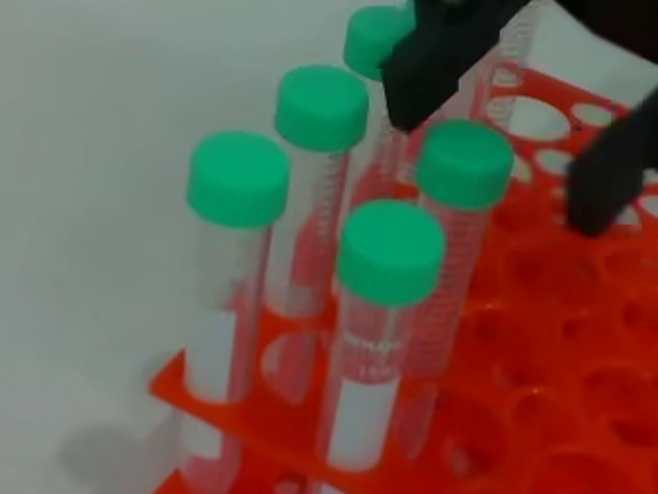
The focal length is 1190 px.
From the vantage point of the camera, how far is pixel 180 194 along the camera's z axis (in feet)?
1.36

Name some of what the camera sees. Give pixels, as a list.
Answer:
- tube (455, 237)

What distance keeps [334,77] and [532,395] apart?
0.09m

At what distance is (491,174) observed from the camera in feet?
0.83

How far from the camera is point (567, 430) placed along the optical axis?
28.3cm

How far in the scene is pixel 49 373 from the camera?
1.119 ft

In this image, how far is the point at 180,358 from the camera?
11.02 inches

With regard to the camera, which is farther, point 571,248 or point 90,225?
point 90,225

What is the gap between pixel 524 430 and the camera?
281 mm

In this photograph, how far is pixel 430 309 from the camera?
0.903ft

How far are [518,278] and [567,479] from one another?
6.9cm

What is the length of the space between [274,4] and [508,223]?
21.9 cm

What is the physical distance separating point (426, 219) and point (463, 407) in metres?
0.07

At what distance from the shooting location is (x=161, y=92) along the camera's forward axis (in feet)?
1.52

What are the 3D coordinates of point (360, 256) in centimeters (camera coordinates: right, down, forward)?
(0.6, 0.2, 22.6)

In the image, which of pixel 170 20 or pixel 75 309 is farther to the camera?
pixel 170 20

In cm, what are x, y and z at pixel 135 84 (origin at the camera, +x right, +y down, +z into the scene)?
(-7.4, -6.2, 46.4)

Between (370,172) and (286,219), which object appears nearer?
(286,219)
